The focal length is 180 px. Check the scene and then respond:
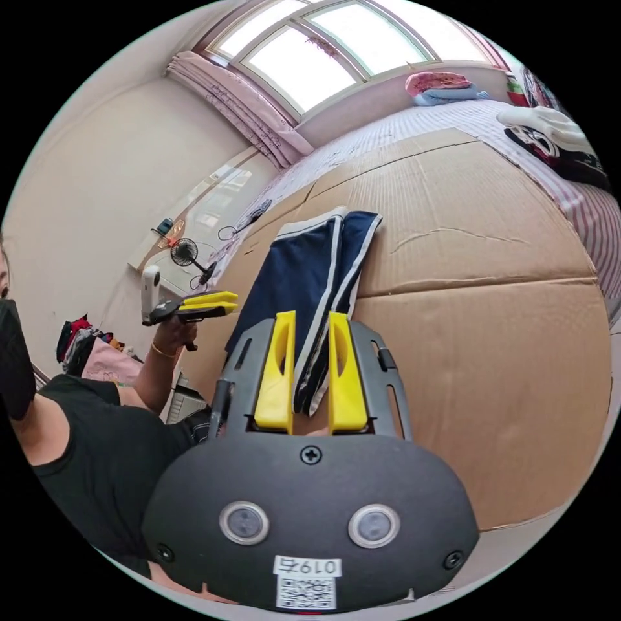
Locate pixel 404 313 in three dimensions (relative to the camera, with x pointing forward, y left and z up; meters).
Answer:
(0.267, -0.149, 0.002)

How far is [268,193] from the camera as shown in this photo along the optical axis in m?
2.018

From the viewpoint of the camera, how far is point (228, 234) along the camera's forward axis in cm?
191.0

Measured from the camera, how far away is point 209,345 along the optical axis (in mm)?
726

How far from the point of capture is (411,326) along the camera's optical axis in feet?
0.821

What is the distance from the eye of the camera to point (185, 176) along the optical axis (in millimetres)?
1670

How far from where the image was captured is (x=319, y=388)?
0.905 feet

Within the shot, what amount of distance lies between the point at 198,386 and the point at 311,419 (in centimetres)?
58.2

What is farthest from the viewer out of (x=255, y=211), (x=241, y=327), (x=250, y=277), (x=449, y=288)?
(x=255, y=211)

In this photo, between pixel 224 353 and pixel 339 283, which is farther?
pixel 224 353

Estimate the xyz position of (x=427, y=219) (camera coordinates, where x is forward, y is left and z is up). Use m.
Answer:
(0.316, -0.256, 0.207)

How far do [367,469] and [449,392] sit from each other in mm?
215

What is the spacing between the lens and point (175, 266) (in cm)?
156.7

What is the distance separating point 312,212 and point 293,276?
0.436m

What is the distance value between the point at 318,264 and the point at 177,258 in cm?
156.1

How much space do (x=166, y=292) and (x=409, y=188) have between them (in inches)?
87.12

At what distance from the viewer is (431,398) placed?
0.188 meters

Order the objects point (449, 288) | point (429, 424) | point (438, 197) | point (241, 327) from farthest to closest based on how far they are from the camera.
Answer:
point (241, 327)
point (438, 197)
point (449, 288)
point (429, 424)

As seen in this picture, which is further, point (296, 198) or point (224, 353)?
point (296, 198)

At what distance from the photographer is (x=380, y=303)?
30.4 cm

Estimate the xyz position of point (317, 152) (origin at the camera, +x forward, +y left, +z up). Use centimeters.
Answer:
(207.0, -9.5, 241.9)

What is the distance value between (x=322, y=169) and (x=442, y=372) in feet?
5.549

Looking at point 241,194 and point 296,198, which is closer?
point 296,198
